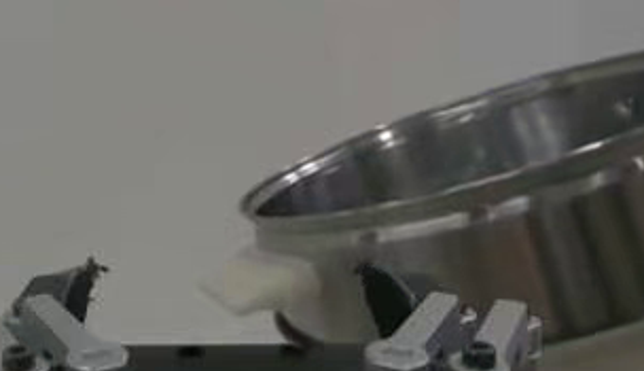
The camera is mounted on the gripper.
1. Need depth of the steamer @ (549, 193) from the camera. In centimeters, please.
29.7 centimeters
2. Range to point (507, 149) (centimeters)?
54.5 centimeters
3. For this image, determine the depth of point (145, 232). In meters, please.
0.710 meters
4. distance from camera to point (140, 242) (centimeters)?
71.0 centimeters
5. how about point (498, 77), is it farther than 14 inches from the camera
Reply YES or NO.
YES
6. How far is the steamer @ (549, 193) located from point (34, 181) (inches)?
20.5 inches
